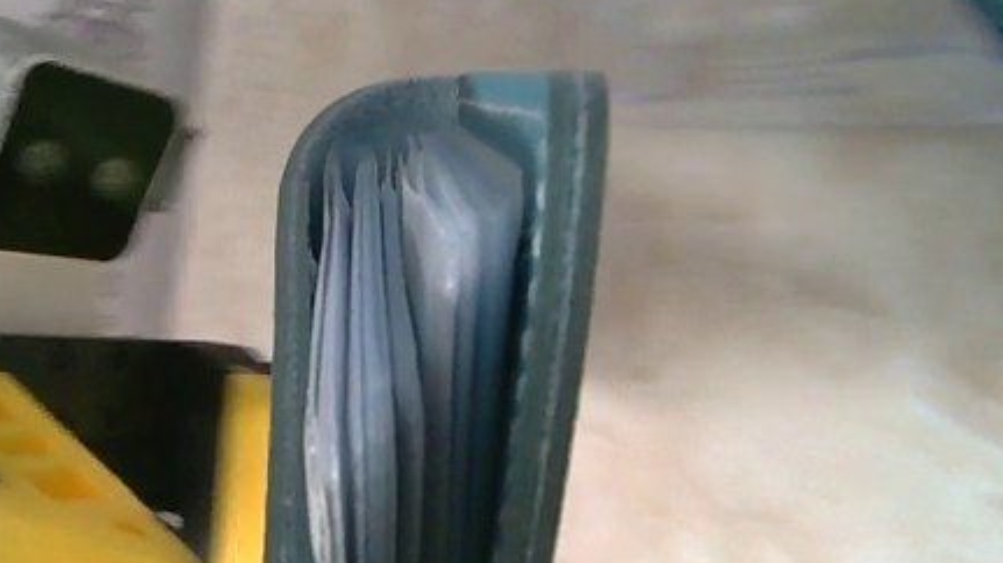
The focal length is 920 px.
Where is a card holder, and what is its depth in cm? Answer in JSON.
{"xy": [438, 196], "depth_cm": 6.9}
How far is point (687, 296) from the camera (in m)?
0.226
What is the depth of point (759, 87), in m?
0.208
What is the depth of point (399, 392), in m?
0.068
